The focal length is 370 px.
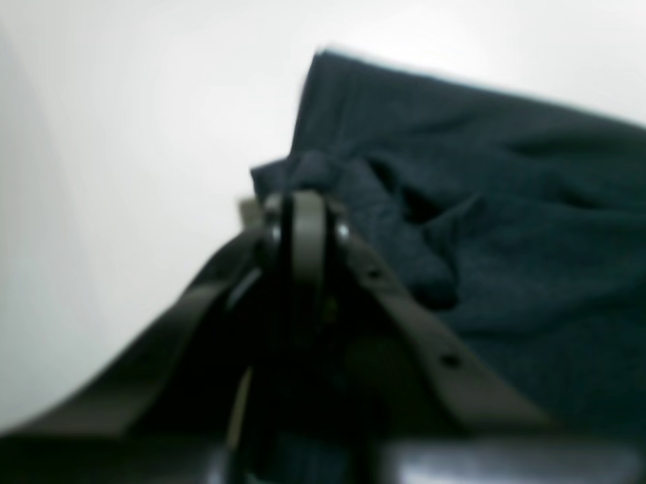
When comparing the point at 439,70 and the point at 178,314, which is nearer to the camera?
the point at 178,314

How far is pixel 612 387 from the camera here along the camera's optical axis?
0.158 m

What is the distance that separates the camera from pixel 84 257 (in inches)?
6.33

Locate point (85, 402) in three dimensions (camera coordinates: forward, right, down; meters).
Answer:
(0.050, -0.034, 0.023)

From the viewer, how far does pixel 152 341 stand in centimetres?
6.4

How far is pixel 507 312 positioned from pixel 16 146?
24.4 centimetres

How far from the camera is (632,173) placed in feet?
0.610

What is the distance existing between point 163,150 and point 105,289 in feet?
0.237

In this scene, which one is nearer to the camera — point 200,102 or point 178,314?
point 178,314

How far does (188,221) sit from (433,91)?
137 mm

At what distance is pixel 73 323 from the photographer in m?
0.153

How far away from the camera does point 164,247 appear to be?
16.5 cm

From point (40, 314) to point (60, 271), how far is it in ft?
0.067

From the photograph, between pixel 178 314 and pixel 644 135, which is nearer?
pixel 178 314

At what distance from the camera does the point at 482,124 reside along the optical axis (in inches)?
7.32

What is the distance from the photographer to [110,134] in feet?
0.585

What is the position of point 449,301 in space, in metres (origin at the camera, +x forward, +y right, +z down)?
(0.154, 0.052, 0.024)

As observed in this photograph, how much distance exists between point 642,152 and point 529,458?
21.1cm

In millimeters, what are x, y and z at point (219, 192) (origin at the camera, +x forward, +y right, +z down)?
(174, -50, -24)

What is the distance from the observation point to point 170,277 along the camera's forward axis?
161 millimetres

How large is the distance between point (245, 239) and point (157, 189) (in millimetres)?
96
